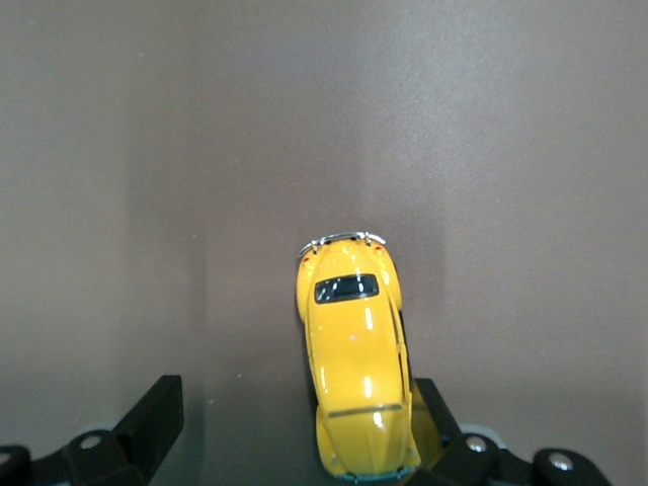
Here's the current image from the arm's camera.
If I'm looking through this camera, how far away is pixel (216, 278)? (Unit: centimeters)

19.2 cm

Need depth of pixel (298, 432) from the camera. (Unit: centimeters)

18.7 cm

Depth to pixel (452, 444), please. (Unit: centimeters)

10.5 cm

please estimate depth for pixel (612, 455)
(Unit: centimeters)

17.5 cm

